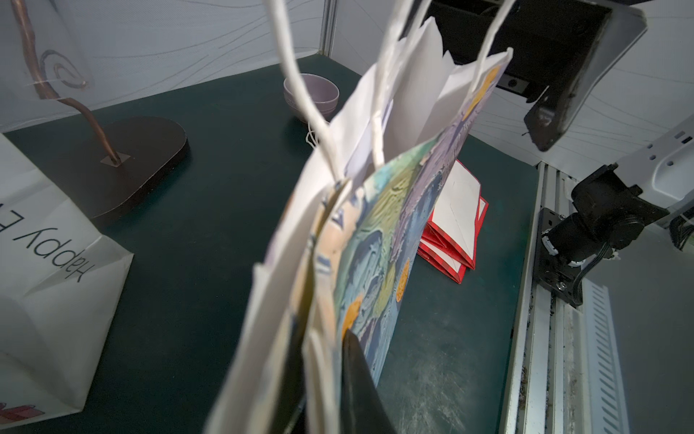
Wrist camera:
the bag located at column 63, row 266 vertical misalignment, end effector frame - 46 mm down
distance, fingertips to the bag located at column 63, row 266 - 263 mm
